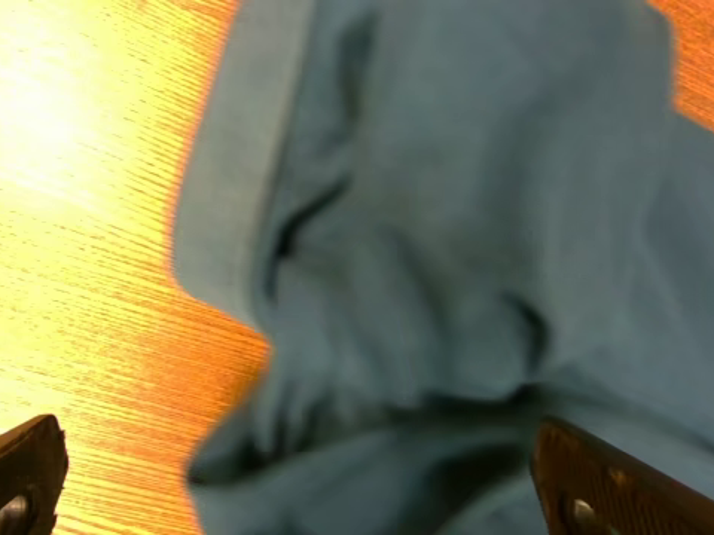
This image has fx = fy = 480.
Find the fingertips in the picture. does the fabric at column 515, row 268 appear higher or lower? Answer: higher
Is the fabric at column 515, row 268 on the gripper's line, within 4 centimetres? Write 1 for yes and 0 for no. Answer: 0
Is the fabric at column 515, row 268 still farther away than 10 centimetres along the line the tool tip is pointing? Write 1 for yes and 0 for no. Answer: 1
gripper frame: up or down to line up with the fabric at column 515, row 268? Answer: down
